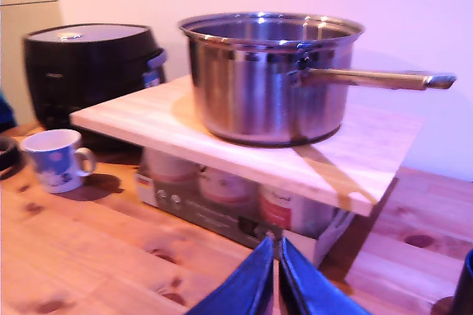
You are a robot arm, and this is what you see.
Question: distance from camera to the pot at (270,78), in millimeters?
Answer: I'd say 408 millimeters.

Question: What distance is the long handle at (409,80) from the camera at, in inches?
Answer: 11.0 inches or so.

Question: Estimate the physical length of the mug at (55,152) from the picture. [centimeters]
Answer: It's 10.5 centimeters long.

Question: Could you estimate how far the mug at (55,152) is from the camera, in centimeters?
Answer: Looks like 57.8 centimeters.

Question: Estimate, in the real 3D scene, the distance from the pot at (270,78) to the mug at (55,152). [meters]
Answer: They're about 0.376 meters apart.

